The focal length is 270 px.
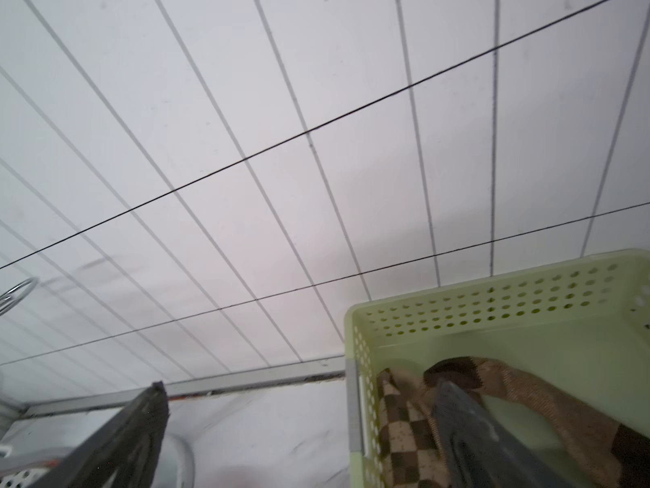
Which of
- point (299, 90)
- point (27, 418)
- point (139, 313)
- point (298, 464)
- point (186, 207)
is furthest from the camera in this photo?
point (27, 418)

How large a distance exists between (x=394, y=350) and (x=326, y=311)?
4.11 inches

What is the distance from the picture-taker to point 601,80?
7.96 inches

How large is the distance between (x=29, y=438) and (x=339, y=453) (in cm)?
65.5

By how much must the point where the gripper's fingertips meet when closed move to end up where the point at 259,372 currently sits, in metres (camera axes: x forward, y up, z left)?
(0.351, -0.149, 0.102)

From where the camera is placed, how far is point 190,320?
14.81 inches

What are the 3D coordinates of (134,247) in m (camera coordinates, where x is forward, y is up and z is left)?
(0.291, -0.004, 0.219)

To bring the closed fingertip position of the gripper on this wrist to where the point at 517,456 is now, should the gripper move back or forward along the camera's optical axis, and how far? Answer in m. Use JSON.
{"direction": "back", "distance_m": 0.028}

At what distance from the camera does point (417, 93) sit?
20.3 centimetres

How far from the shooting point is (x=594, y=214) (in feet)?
0.878

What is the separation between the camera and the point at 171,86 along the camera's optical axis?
0.636ft

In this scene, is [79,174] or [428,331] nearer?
[79,174]

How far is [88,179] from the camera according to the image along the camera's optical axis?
0.238 meters

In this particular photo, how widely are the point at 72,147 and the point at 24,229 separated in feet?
0.470

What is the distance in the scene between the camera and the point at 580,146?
9.04 inches

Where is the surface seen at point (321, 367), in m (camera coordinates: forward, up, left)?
(0.417, -0.176, 0.008)

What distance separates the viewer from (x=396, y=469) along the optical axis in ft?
0.855

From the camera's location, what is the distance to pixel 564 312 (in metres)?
0.333

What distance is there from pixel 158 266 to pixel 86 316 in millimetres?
181

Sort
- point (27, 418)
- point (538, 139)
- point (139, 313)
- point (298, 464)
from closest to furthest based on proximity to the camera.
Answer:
point (538, 139)
point (298, 464)
point (139, 313)
point (27, 418)

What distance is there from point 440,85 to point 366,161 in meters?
0.069

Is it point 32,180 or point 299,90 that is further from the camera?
point 32,180

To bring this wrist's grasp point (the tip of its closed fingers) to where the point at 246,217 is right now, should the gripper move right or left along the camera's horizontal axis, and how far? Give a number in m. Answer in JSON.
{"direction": "left", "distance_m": 0.071}

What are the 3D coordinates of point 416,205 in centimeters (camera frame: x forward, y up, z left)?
(26.2, 3.3, -8.3)

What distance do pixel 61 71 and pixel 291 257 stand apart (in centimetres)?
23.8

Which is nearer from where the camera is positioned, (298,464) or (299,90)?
(299,90)

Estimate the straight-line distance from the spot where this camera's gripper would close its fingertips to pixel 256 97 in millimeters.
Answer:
192
